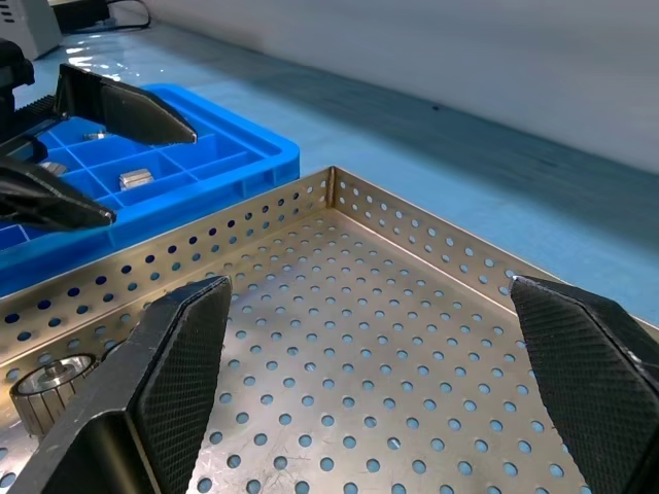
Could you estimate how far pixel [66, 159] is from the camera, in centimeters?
about 32.9 cm
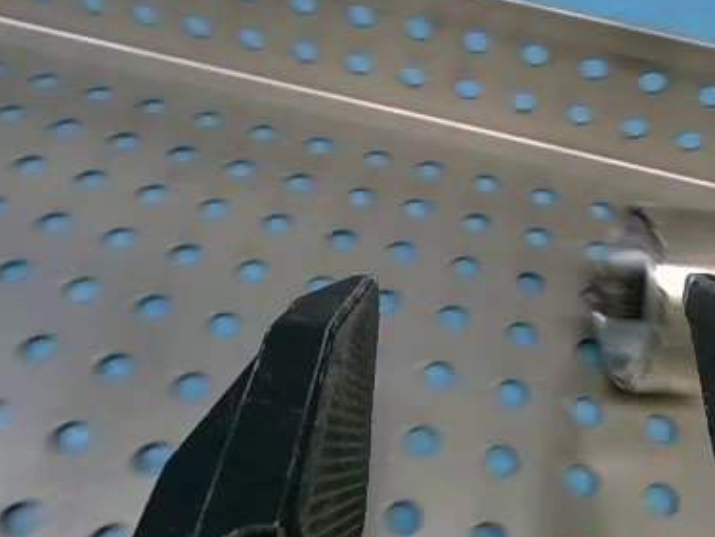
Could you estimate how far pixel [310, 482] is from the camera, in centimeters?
about 6.7 cm
